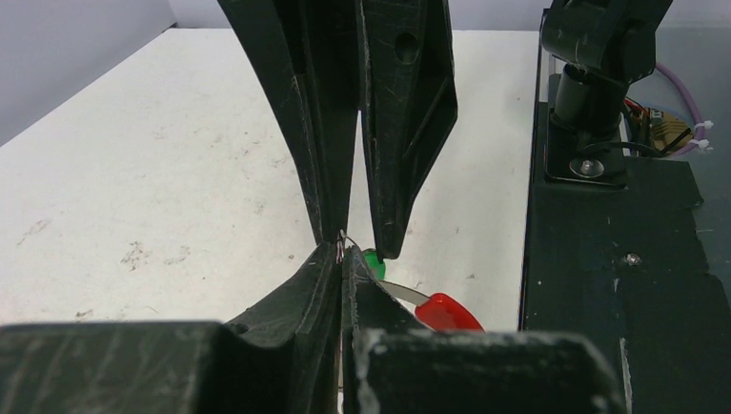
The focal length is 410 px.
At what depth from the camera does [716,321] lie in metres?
0.289

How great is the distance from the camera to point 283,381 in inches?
1.96

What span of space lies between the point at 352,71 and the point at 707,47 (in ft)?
1.977

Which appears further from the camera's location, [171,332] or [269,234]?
[269,234]

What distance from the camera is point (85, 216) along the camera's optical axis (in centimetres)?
44.0

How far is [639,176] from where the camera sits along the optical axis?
1.288 feet

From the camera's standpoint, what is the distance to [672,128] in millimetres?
440

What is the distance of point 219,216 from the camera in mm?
417

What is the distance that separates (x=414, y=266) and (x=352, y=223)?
76 millimetres

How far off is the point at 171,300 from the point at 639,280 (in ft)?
1.243

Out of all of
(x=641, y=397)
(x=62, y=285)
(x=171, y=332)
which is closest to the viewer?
(x=171, y=332)

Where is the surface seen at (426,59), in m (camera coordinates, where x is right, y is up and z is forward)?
(0.024, 0.057, 0.161)

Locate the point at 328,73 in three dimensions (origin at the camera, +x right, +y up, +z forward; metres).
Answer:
(-0.015, 0.052, 0.162)

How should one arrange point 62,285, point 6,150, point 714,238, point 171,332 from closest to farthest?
1. point 171,332
2. point 714,238
3. point 62,285
4. point 6,150

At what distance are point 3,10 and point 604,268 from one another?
2.714 feet

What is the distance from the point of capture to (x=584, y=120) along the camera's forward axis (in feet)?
1.374

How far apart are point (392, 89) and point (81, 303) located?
36.3cm

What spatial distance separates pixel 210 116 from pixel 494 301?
1.444ft

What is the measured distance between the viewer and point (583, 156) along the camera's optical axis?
0.411m

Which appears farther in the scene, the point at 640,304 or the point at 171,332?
the point at 640,304

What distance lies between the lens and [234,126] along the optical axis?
1.750 feet

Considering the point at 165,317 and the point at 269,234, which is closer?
the point at 165,317

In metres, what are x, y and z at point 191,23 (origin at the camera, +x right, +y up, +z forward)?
(-0.381, 0.400, 0.881)
